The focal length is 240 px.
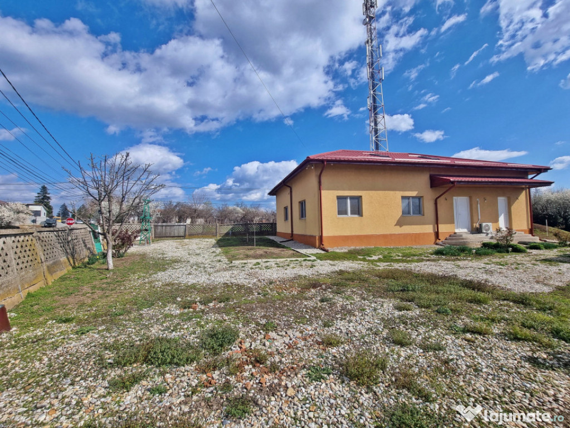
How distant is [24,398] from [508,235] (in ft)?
44.7

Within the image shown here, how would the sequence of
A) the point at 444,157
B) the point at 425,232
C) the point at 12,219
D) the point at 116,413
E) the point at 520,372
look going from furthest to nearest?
the point at 12,219, the point at 444,157, the point at 425,232, the point at 520,372, the point at 116,413

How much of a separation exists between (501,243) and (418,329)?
9772mm

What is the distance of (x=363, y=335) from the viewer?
3066 mm

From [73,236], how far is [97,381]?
860 centimetres

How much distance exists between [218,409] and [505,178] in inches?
686

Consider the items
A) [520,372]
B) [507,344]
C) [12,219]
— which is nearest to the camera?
[520,372]

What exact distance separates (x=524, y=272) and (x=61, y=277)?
12337mm

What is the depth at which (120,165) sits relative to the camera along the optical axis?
28.8 ft

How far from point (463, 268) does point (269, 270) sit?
5455 millimetres

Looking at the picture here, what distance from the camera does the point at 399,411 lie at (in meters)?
1.86

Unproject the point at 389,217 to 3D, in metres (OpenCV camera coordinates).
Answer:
(5.00, 0.17, 11.68)

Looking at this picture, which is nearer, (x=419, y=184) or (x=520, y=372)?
(x=520, y=372)

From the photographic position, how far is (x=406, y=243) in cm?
1179

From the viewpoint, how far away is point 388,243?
1153 centimetres

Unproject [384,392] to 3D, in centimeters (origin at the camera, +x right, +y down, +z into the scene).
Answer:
(84, 150, 206)

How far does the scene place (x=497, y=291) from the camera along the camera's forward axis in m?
4.59

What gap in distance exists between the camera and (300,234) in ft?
44.0

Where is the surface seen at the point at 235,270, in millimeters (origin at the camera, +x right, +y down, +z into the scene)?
(-1468, 1694, 7332)

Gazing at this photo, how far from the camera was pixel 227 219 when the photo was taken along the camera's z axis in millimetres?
38531

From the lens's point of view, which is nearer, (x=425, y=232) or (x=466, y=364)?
(x=466, y=364)

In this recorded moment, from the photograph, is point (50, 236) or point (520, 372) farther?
point (50, 236)

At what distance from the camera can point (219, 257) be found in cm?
1006
